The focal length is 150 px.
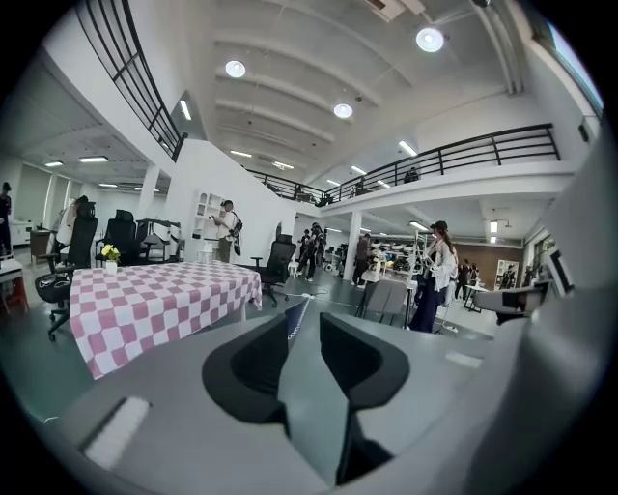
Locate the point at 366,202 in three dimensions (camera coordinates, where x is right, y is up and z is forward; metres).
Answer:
(1.627, 1.086, 3.410)

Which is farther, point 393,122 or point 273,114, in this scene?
point 273,114

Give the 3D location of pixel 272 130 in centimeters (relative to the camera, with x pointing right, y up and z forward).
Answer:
(-101.3, 396.0, 413.2)

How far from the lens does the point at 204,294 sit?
2.115 ft

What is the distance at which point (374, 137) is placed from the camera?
10.371 ft

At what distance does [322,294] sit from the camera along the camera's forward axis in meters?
2.762

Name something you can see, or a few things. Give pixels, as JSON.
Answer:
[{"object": "table", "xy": [160, 300]}]

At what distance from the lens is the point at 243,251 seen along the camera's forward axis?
3.360m

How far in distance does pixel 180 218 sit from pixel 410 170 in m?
5.394

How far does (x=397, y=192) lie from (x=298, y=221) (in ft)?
10.431

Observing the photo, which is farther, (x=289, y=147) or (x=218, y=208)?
(x=289, y=147)

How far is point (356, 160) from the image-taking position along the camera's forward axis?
13.863 ft

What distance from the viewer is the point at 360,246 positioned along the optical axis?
10.995ft

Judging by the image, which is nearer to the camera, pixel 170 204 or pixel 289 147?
pixel 170 204

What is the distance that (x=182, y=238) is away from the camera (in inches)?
106.47

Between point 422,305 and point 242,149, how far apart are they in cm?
692.7

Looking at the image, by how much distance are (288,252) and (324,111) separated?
13.968 ft

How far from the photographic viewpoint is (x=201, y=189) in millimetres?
2679
